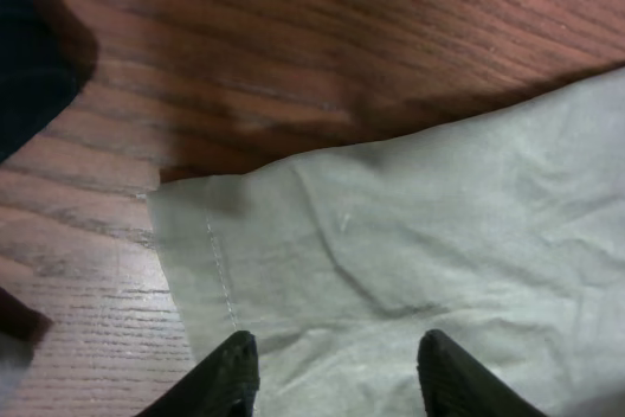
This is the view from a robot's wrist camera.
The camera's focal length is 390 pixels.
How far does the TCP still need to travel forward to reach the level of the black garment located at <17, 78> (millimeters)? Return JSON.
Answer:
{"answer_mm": 30}
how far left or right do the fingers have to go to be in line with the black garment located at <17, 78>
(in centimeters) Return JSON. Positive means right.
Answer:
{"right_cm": -8.1}
